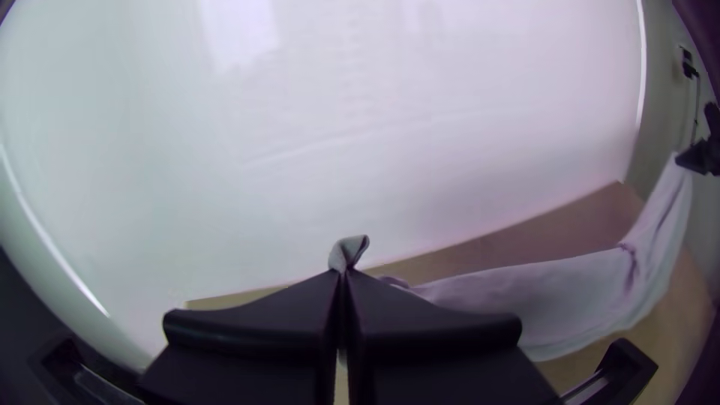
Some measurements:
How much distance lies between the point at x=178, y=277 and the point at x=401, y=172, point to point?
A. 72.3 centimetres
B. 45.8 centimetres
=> B. 45.8 centimetres
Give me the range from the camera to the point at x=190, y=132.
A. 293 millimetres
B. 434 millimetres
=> A. 293 millimetres
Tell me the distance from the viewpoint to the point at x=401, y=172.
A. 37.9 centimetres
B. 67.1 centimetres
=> A. 37.9 centimetres
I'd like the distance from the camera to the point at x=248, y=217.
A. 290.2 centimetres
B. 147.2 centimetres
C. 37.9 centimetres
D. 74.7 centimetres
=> C. 37.9 centimetres
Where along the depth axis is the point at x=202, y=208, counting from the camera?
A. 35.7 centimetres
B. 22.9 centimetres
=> A. 35.7 centimetres
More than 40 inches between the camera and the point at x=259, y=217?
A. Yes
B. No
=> B. No
